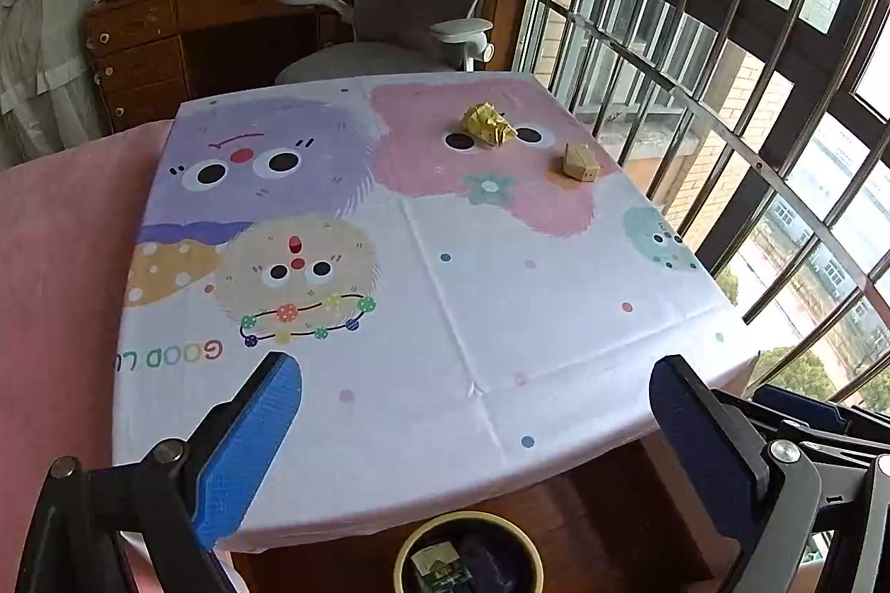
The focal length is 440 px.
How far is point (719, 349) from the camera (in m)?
0.435
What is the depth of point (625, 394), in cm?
38.6
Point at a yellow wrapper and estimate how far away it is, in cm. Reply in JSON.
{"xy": [485, 124], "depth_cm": 63.0}
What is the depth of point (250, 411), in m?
0.083
